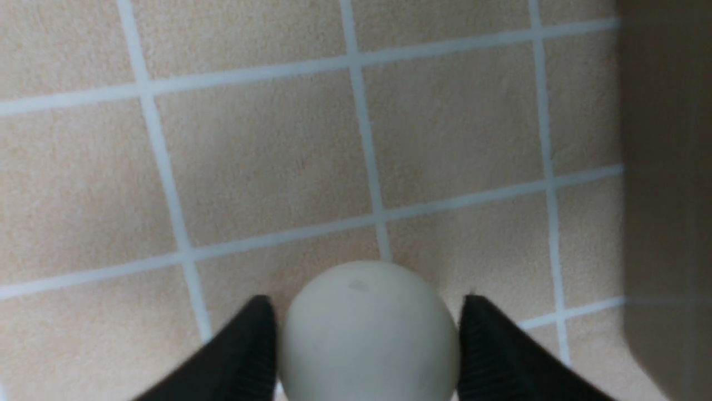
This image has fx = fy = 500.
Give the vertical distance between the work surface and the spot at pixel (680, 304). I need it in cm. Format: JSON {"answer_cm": 2.7}
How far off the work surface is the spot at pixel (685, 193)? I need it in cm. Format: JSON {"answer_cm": 2.8}
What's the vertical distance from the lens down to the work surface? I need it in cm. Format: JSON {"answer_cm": 12.2}
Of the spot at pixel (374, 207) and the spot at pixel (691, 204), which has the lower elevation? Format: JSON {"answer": "spot at pixel (374, 207)"}
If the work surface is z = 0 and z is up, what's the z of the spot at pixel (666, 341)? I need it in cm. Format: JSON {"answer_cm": 2.1}
